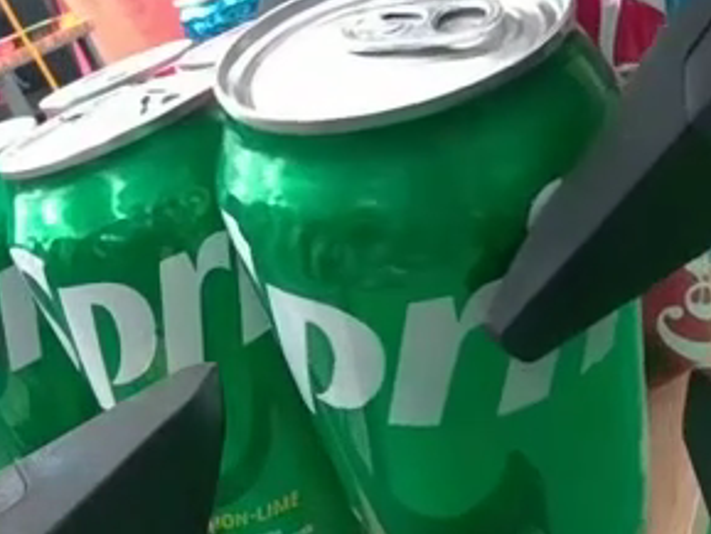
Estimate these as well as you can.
range to the green can at [426, 303]: 0.12 m
range to the spot at [680, 478]: 0.19 m
range to the spot at [476, 183]: 0.11 m
range to the spot at [301, 340]: 0.13 m
